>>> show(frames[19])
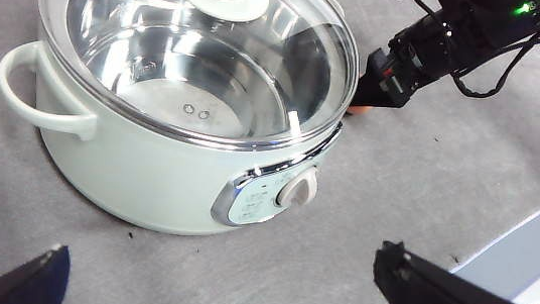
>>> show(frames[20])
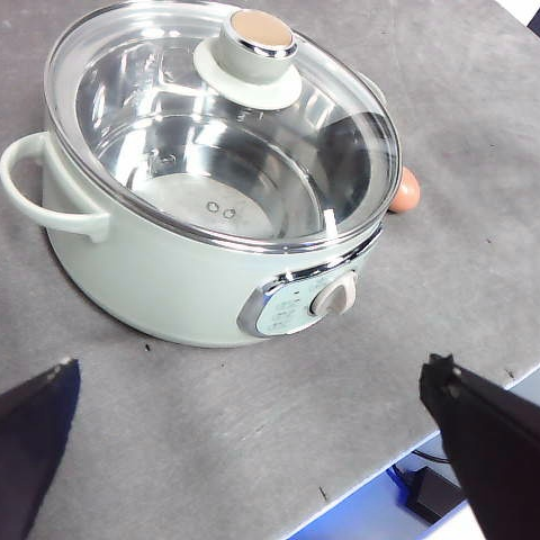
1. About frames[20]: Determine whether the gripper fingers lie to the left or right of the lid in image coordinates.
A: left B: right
B
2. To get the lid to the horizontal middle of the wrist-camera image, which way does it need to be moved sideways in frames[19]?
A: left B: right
B
